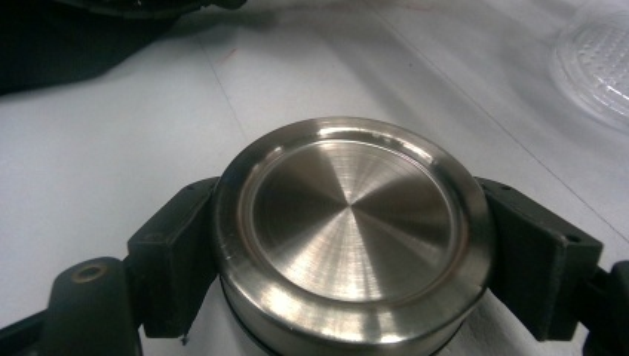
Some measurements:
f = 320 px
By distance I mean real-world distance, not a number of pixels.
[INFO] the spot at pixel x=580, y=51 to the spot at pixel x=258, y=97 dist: 146 mm
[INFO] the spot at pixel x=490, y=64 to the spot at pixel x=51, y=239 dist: 193 mm
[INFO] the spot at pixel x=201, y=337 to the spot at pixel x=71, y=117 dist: 123 mm
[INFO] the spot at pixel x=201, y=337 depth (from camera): 96 mm
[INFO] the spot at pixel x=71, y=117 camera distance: 151 mm
